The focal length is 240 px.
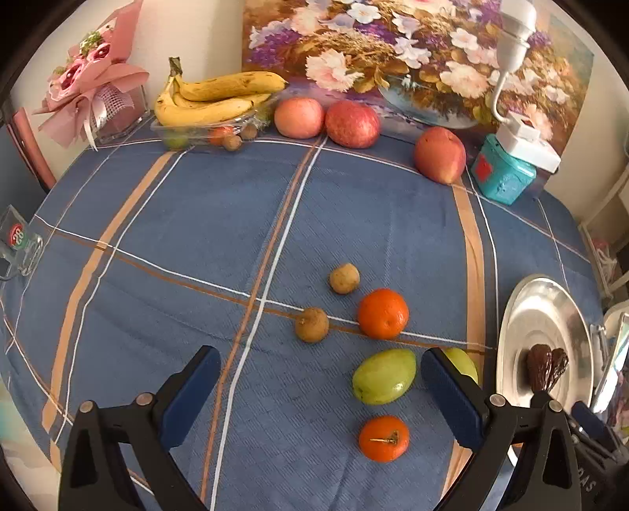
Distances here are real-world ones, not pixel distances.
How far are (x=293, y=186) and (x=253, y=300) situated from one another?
0.134 m

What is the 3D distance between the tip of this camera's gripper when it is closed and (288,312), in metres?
0.067

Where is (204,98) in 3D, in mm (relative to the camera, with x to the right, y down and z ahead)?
(-166, -259, 251)

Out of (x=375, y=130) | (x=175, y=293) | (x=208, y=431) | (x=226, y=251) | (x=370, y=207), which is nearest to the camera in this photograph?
(x=208, y=431)

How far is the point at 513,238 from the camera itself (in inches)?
9.68

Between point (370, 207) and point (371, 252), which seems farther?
point (370, 207)

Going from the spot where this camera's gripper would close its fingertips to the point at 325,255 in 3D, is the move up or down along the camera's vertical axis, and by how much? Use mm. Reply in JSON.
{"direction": "up", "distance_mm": 54}

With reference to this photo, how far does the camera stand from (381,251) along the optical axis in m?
0.222

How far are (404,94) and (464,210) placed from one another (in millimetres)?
195

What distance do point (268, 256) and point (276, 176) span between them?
0.107 metres

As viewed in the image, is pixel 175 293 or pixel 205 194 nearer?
pixel 175 293

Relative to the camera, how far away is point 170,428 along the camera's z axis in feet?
0.185

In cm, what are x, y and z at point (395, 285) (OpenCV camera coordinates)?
(6.9, 0.9, 20.8)

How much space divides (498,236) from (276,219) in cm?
27.2

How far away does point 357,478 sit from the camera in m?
0.134

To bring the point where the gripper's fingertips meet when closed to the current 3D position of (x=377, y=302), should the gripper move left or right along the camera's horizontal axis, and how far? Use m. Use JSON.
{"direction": "right", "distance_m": 0.043}

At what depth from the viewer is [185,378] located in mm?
75

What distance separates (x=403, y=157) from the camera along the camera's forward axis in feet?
0.986

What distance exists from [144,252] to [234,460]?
21.8cm

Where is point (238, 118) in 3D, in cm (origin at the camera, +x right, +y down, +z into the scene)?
(-9.9, -19.4, 23.8)

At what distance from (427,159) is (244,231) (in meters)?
0.238

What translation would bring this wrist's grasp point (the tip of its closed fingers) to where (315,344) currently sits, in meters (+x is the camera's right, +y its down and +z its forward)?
(-0.002, 0.018, 0.052)

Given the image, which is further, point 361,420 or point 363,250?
point 363,250

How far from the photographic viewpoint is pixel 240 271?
0.677 feet

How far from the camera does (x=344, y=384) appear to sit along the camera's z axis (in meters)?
0.169

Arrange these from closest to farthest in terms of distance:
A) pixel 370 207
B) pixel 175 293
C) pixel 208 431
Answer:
pixel 208 431 < pixel 175 293 < pixel 370 207

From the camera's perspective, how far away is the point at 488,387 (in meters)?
0.167
